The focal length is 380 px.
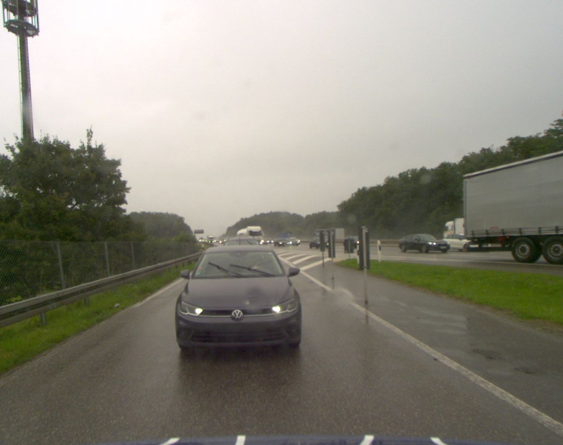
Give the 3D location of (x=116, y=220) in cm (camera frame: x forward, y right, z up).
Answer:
(1678, -772, 7)

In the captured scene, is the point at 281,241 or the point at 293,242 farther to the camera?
the point at 293,242

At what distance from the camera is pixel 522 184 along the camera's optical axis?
16023 mm

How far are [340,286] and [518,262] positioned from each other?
28.6ft

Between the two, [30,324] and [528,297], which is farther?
[528,297]

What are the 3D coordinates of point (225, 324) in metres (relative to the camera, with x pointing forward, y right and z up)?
(4.84, -0.76, -1.34)

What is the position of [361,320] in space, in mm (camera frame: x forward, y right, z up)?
(7554, 1520, -1932)

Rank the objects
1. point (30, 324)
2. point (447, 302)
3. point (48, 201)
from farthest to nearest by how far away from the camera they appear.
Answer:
point (48, 201)
point (447, 302)
point (30, 324)

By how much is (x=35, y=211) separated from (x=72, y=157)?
3310 millimetres

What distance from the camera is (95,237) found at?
1644 centimetres

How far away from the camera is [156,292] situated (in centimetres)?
1250

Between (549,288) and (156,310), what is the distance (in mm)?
9601

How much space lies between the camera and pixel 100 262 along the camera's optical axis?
1459 centimetres

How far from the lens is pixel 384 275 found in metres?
14.1

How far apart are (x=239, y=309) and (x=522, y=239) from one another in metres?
15.1

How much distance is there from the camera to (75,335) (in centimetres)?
672

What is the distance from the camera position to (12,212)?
1362 cm

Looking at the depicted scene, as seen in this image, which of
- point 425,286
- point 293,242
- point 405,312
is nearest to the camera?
point 405,312

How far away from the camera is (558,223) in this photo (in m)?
14.6

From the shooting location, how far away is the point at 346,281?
13.7 metres

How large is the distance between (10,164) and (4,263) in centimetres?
527

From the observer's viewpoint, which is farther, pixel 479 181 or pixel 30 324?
pixel 479 181

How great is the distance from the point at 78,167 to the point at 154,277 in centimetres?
582
